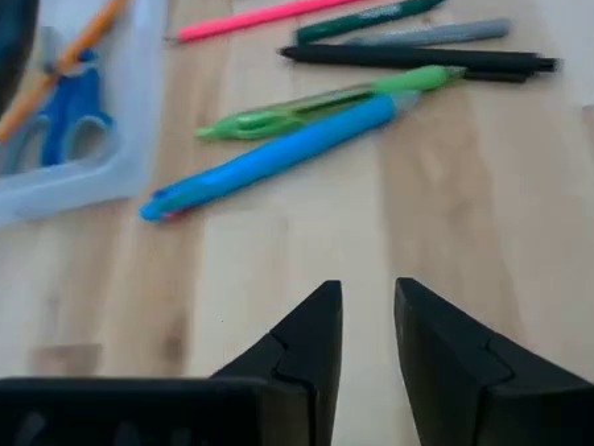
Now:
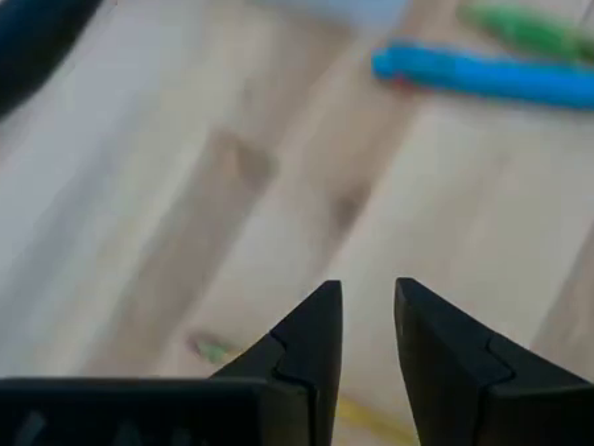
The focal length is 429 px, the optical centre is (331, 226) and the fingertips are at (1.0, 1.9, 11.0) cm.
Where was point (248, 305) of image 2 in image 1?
out of view
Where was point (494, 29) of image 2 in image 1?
[229, 138]
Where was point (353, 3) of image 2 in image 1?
[113, 182]
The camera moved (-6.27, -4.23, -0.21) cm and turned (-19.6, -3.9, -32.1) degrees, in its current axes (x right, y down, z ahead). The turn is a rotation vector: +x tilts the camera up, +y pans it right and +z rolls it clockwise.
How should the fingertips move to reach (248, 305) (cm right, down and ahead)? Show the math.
Same point in image 1: out of view, so can't triangulate
Depth by eye ≈ 18.8 cm
Right of the camera = (x − centre x) × depth ÷ focal length = (248 − 331) × 18.8 ÷ 429 = -3.6 cm
Down from the camera = (y − centre y) × depth ÷ focal length = (305 − 226) × 18.8 ÷ 429 = 3.5 cm
Offset = (right, down, depth) − fingertips = (-3.6, 3.5, 18.8) − (1.0, 1.9, 11.0) = (-4.6, 1.6, 7.8) cm
Would closing now pinch that exact spot? no
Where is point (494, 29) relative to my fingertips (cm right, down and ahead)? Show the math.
Same point in image 1: (229, 138)
Lens distortion: small
Corrected for the turn = (229, 138) rotated by (19.6, 3.9, 32.1) degrees = (360, -66)
Disparity in x = 360 − 494 = -134 px
Pixels from centre = 360 − 331 = 29 px
Depth = (focal length × move right − pixels from centre × move ahead) ÷ disparity = (429 × (-6.27) − 29 × (-0.21)) ÷ (-134) = (-2689.83 − (-6.09)) ÷ (-134) = -2683.74 ÷ (-134) = 20.0 cm
Right of the camera ≈ 7.7 cm
Down from the camera ≈ -9.3 cm
Offset = (right, down, depth) − fingertips = (7.7, -9.3, 20.0) − (1.0, 1.9, 11.0) = (6.7, -11.2, 9.0) cm
Would closing now pinch that exact spot? no
